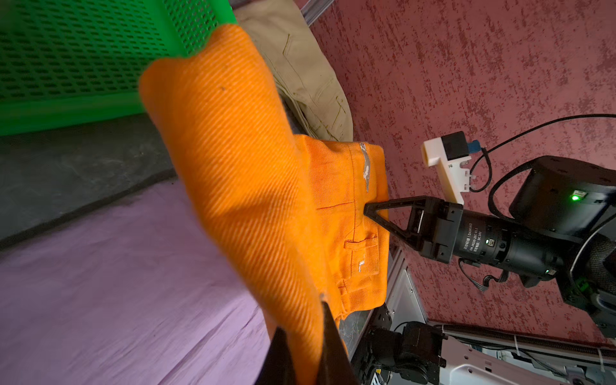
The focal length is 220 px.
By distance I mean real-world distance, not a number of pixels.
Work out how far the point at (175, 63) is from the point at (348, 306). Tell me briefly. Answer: Approximately 34 centimetres.
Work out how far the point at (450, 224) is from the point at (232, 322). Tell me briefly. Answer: Approximately 28 centimetres.
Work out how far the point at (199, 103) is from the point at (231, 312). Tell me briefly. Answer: Approximately 27 centimetres.
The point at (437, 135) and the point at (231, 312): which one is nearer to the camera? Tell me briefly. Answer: The point at (231, 312), by the look of it.
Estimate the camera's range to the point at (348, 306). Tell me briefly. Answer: The point at (348, 306) sits about 32 centimetres away.
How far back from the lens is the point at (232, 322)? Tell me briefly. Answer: It's 27 centimetres away.
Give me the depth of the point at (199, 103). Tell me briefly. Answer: I'd say 7 centimetres.
